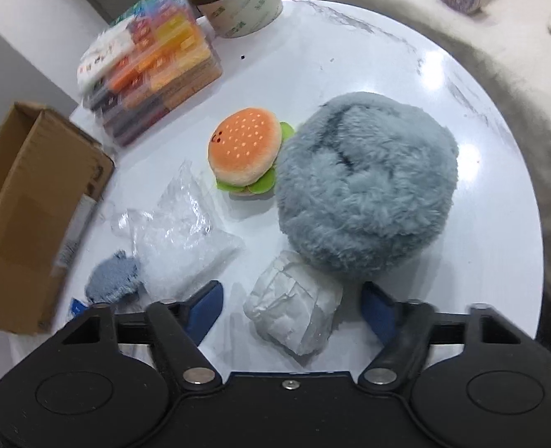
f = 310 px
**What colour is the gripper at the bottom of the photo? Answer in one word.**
Black

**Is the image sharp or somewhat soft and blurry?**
The image is somewhat soft and blurry.

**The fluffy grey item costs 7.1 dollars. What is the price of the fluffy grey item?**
The fluffy grey item costs 7.1 dollars.

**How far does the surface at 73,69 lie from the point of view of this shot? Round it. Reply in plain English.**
The camera sees the surface at 73,69 at a depth of 80 centimeters.

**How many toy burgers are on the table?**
There is one toy burger on the table.

